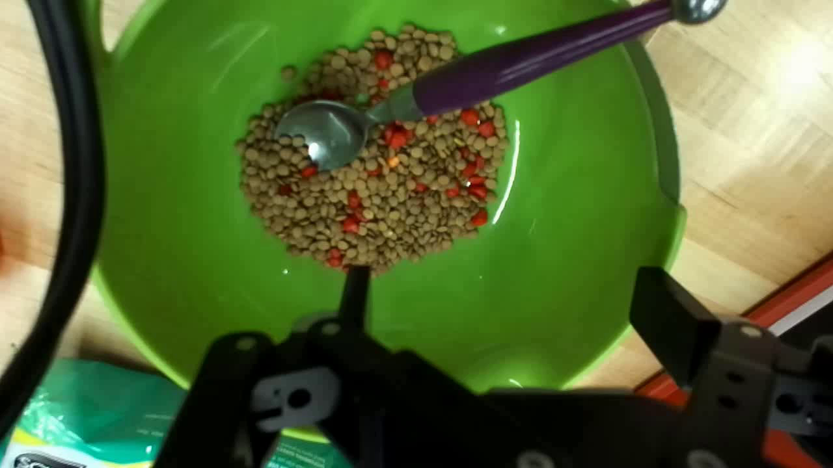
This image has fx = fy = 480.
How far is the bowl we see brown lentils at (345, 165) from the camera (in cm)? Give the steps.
Actual size: about 11.9 cm
Endpoints: (249, 206), (495, 104)
Apparent size = sqrt((495 - 249)^2 + (206 - 104)^2) = 266 px
Distance = focal length * actual size / apparent size = 480 * 11.9 / 266 = 21.5 cm
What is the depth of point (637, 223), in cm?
16.8
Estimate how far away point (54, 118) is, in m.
0.205
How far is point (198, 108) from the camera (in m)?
0.180
